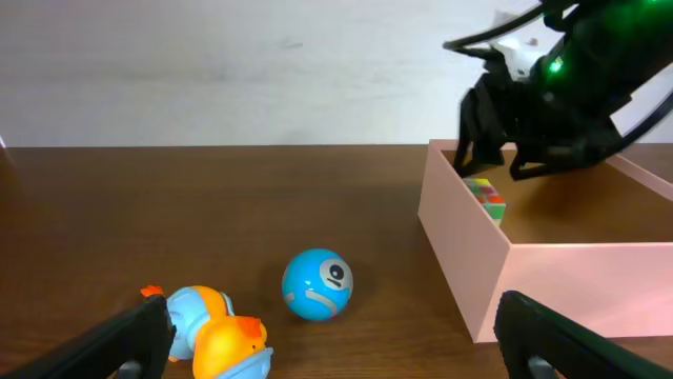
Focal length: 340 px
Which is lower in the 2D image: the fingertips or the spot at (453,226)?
The fingertips are lower in the 2D image.
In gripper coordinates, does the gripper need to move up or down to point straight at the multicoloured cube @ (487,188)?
Down.
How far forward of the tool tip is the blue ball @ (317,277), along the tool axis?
13 centimetres.
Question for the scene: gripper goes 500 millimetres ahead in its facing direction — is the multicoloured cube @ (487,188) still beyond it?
No.
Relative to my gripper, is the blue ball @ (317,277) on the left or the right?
Left.
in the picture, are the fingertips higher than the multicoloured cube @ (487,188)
No.
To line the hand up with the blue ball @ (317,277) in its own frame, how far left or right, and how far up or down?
Left by 1 centimetre, then down by 10 centimetres.
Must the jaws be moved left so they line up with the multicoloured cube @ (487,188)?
No.
